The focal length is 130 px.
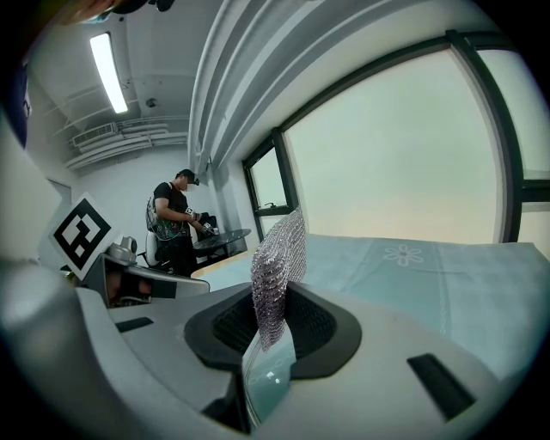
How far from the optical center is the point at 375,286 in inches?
10.83

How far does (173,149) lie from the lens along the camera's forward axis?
2104 mm

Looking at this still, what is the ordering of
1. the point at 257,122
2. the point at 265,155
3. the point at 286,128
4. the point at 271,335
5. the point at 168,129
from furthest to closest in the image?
the point at 168,129 → the point at 265,155 → the point at 286,128 → the point at 257,122 → the point at 271,335

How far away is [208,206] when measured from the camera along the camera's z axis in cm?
258.6

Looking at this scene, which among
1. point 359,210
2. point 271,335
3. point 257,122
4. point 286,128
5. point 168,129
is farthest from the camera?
point 168,129

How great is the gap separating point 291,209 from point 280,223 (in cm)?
127.3

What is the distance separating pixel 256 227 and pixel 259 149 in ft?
4.06

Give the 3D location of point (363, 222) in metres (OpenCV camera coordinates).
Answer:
(0.682, 0.025, 0.874)

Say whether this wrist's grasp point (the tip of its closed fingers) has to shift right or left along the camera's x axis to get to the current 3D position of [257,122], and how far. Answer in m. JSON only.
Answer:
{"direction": "left", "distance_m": 0.149}

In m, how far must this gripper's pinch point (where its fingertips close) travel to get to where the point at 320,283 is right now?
0.34

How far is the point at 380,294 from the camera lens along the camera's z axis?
24.4 cm

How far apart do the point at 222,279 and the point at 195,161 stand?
7.259ft

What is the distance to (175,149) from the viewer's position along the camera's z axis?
6.999ft

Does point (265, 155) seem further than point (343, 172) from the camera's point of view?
Yes

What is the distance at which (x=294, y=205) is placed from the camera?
1350 mm

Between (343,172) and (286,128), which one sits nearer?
(343,172)

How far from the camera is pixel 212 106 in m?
0.93

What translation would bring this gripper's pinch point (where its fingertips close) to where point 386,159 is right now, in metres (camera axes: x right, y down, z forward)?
(0.731, -0.436, 0.527)

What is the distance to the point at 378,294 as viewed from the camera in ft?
0.81

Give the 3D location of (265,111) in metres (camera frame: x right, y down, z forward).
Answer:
(-0.074, -0.931, 0.929)

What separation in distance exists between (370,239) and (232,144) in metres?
1.86

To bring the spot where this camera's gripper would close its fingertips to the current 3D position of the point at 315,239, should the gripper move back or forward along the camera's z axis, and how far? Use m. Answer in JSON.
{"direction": "forward", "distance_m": 0.656}

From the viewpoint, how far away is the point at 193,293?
0.434 ft

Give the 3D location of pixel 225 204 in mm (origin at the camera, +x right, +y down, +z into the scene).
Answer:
(-958, -296, 2482)

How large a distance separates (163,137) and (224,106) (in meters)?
1.81

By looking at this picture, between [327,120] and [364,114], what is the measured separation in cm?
30.8

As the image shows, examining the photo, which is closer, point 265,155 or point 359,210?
point 359,210
